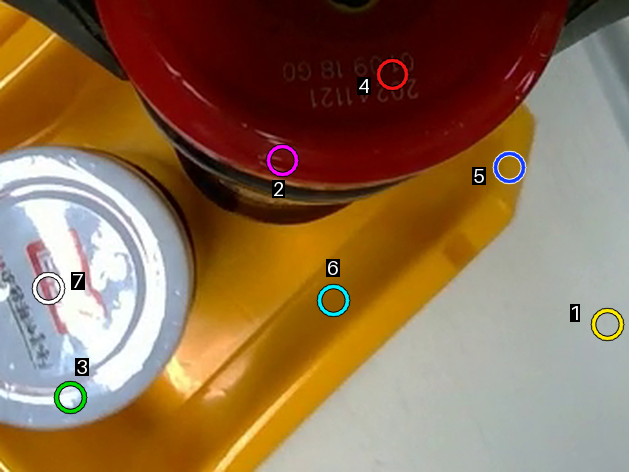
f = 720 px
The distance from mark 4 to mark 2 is 2 centimeters.
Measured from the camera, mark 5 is 19 centimeters away.
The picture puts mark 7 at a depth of 15 centimeters.
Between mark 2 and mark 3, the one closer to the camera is mark 2.
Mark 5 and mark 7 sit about 12 centimeters from each other.
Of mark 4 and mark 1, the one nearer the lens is mark 4.
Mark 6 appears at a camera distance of 21 centimeters.
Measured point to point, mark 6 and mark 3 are 8 centimeters apart.
